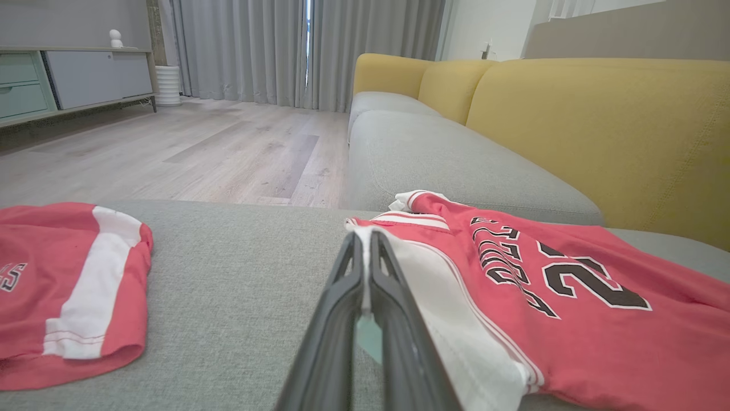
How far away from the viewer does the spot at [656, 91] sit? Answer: 57.8 cm
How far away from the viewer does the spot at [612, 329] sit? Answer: 21.5 cm
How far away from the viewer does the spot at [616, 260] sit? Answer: 28.1 cm
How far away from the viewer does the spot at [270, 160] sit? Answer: 161.8 cm
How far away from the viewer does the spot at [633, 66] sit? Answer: 66.3 cm
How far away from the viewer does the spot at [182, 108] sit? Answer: 259.2 cm
